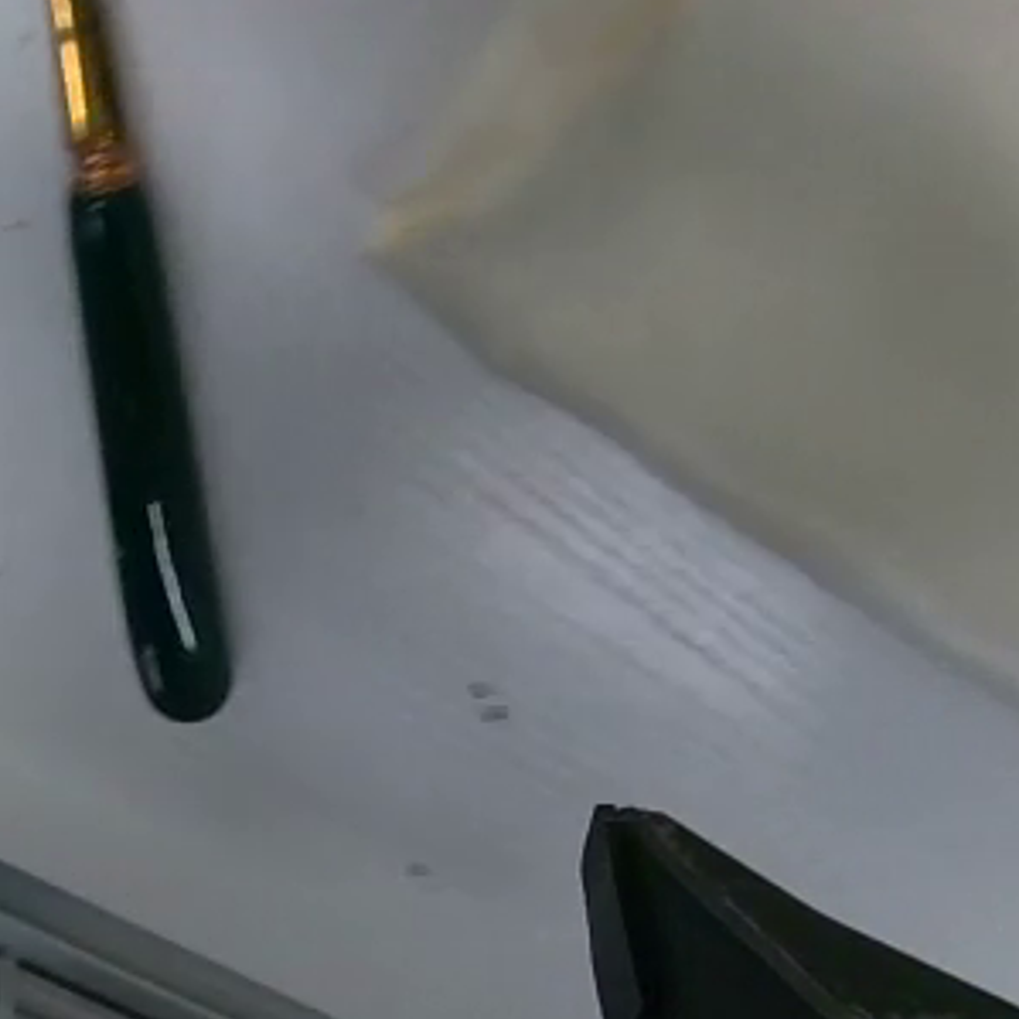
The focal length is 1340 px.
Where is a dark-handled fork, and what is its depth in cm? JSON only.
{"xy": [151, 465], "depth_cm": 18.2}
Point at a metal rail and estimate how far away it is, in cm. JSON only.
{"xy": [253, 1010], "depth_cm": 26.7}
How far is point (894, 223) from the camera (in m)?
0.157
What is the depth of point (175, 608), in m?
0.196
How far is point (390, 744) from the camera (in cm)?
22.0
